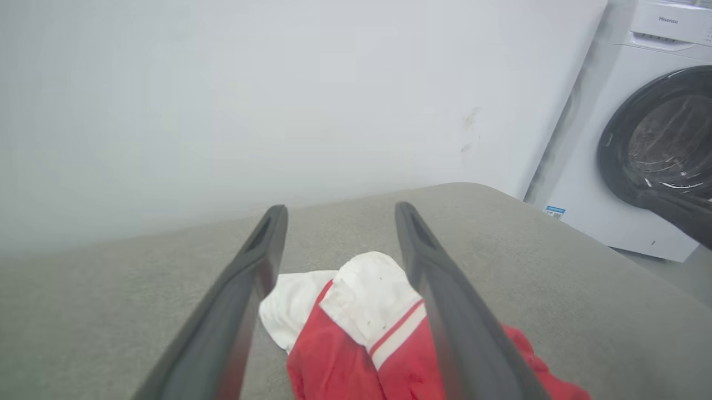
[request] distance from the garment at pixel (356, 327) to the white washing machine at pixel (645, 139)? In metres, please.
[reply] 1.19 m.
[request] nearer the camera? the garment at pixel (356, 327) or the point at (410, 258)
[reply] The point at (410, 258).
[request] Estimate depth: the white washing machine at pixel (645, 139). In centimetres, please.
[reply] 85 cm.
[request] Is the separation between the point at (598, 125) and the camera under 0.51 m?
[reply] Nope.
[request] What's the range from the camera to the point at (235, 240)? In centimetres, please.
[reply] 35 cm.
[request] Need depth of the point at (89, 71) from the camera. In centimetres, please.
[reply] 37 cm.
